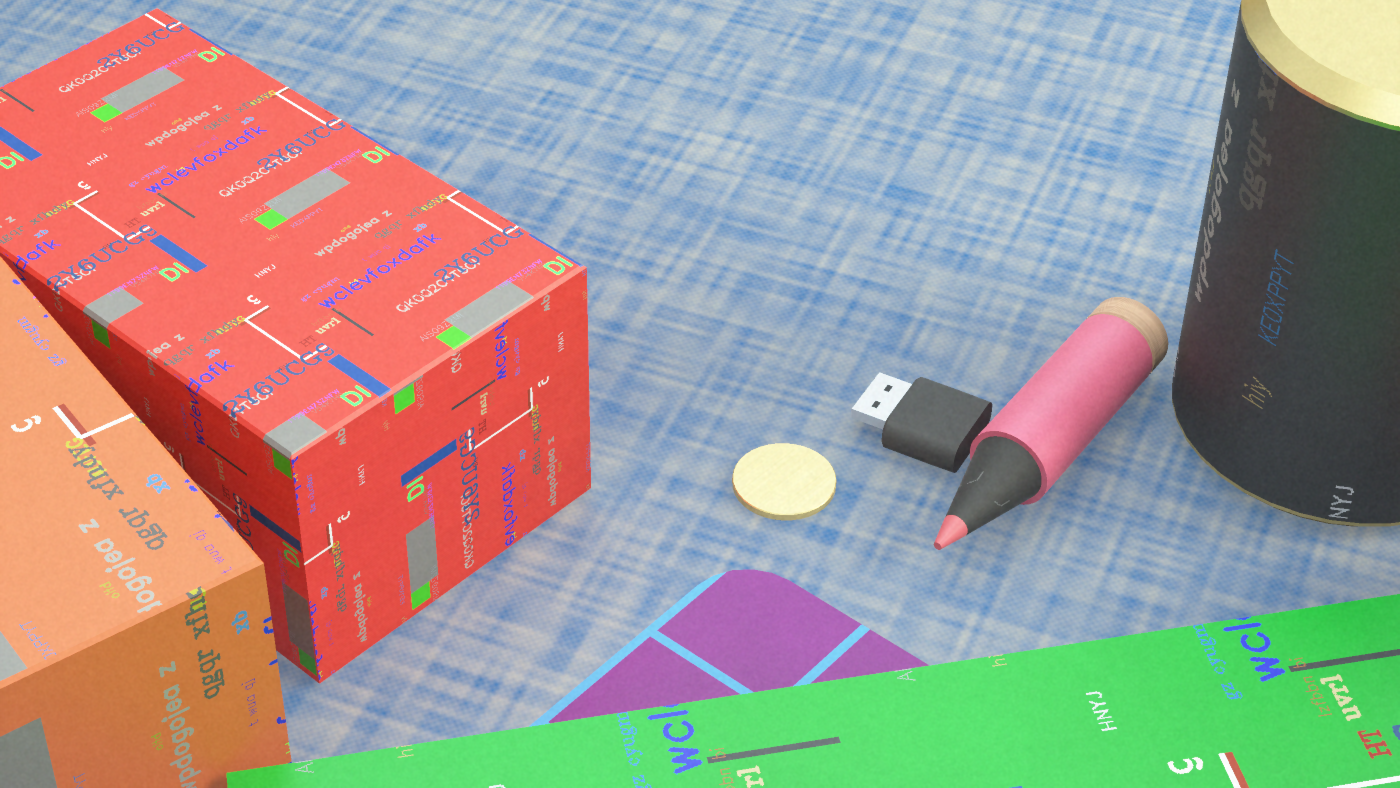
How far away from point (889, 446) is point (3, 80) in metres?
0.262

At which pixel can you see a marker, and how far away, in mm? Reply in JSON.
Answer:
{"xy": [1056, 414], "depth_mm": 550}

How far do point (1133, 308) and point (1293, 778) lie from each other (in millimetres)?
143

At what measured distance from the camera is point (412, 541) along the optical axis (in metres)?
0.514

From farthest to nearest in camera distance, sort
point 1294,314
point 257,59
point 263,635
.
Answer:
1. point 257,59
2. point 1294,314
3. point 263,635

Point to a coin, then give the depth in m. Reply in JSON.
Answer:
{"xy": [784, 481], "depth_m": 0.557}

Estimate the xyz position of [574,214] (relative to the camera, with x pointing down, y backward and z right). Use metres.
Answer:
(-0.044, -0.629, -0.031)

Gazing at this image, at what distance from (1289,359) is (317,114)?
211 mm

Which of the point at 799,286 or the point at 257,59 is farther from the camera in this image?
the point at 257,59

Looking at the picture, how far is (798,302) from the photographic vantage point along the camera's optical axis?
0.605 m

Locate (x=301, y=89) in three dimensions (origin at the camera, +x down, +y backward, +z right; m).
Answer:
(-0.079, -0.667, -0.103)

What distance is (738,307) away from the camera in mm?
604

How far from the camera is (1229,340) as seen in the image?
0.537 m

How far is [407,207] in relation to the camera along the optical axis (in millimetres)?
528

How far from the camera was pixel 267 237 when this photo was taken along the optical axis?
0.520 metres

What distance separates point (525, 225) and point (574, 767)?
0.642ft

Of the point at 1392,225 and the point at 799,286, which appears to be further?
the point at 799,286

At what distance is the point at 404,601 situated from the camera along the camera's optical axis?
522 millimetres

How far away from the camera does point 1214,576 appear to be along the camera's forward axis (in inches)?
21.26
